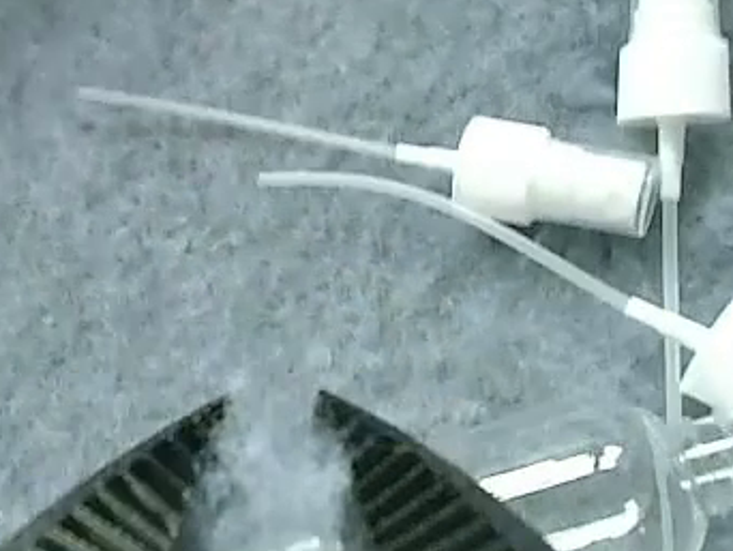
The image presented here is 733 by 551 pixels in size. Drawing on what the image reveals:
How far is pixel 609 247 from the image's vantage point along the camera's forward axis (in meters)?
0.23

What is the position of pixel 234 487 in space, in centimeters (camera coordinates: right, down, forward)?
(-1.7, 2.7, 12.0)

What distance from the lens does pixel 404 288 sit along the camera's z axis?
23.7 centimetres

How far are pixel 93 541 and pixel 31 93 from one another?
0.670 ft

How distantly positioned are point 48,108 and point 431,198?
0.384 ft

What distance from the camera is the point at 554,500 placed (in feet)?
0.72

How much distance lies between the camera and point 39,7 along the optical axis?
279mm

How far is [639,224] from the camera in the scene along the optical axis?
21.3 centimetres

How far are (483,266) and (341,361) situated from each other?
0.04 metres

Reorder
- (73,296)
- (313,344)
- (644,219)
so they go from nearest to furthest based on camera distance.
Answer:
(644,219), (313,344), (73,296)

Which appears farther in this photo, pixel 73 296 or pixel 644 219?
pixel 73 296

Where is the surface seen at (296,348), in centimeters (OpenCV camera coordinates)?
(-1.8, 1.8, 24.2)

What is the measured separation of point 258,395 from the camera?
0.24 metres

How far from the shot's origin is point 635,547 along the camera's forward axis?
0.22 meters

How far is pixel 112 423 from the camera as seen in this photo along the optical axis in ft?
0.83

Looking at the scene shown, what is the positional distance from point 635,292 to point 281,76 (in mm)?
105

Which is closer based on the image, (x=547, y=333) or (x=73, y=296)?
(x=547, y=333)

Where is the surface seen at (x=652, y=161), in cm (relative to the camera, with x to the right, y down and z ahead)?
(6.1, -2.5, 21.4)

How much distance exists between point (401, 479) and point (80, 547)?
37mm

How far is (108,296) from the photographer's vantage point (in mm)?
259

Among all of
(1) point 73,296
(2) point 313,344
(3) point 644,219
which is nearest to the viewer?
(3) point 644,219

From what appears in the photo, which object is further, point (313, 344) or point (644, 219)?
point (313, 344)

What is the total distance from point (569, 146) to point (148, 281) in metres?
0.11
